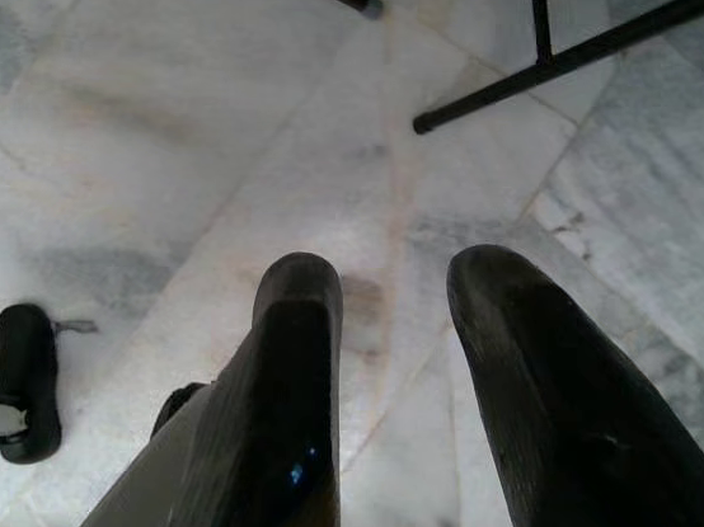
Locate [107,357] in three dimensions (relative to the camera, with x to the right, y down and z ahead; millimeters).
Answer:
(-303, 116, 623)

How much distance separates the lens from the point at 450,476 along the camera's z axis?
0.64 meters

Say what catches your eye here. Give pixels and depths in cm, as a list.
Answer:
- pale marble floor [155,133]: 62.7 cm

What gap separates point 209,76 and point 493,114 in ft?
1.19

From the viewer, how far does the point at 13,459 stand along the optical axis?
0.59 metres

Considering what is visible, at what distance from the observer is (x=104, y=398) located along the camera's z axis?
623 mm

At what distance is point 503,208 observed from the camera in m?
0.64

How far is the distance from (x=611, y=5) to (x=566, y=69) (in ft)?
0.87

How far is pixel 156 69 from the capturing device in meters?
0.63

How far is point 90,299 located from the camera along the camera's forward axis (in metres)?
0.62

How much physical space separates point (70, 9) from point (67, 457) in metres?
0.56

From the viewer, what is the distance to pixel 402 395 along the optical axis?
2.100ft

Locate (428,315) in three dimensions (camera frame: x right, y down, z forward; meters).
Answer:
(0.094, 0.064, 0.641)

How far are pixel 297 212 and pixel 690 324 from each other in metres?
0.51

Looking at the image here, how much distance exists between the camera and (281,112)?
633mm
